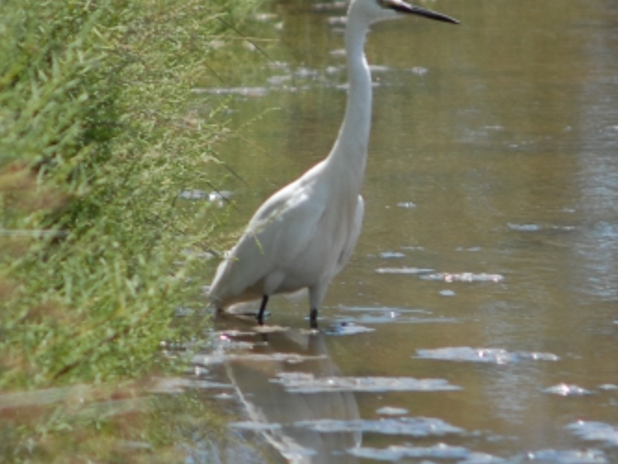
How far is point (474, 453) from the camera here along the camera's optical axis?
889 centimetres

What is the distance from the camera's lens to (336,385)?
32.4ft

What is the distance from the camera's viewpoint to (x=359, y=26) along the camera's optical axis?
11.5m

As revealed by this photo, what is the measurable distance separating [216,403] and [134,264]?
16.6 inches

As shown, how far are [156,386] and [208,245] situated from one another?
7.38ft

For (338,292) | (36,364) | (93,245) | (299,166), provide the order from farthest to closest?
(299,166) > (338,292) > (93,245) > (36,364)

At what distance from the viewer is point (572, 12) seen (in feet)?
66.6

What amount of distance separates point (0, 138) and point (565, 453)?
1.47m

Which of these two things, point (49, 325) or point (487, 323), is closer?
point (49, 325)

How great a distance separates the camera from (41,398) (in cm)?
718

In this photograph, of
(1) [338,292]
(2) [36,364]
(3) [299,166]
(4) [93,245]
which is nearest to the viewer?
(2) [36,364]

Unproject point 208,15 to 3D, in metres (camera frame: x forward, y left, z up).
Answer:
(12.55, 0.32, 0.68)

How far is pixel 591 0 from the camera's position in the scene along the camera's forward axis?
20.9 metres

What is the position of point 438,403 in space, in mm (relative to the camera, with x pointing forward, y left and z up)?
(9553, -312, -413)

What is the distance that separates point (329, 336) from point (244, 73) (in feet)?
20.9

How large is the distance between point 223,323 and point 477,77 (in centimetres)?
617

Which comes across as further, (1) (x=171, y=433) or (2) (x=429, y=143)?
(2) (x=429, y=143)

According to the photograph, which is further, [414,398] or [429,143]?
[429,143]

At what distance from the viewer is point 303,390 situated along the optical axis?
32.2ft

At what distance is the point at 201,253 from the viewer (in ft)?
35.2

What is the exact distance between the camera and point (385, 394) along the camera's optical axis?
971 cm

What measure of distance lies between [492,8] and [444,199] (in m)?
7.10

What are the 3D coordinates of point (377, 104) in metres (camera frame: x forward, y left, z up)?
(16.32, -0.28, 0.52)
